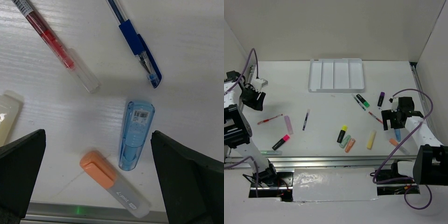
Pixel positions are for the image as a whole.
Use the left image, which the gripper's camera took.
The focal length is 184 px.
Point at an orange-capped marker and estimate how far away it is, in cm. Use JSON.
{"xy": [115, 182], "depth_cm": 21.3}
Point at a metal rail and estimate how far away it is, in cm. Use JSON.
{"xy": [92, 210], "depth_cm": 25.6}
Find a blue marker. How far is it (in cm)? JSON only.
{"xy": [136, 134], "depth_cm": 18.8}
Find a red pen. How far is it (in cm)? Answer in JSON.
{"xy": [56, 46], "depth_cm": 15.9}
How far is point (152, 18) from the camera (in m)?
0.157
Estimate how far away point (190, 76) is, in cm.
17.7
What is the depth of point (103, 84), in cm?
17.9
